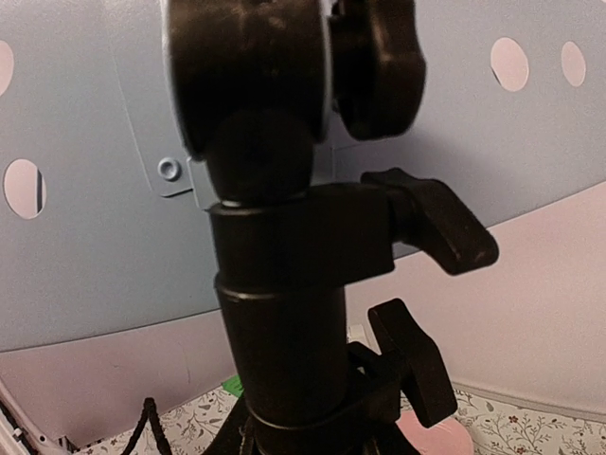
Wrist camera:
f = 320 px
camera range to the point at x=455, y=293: 559 mm.
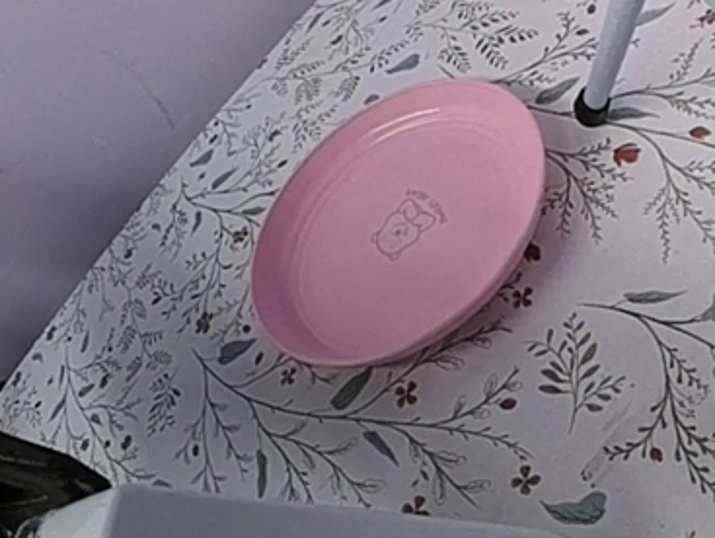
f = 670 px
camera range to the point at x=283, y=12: 733 mm.
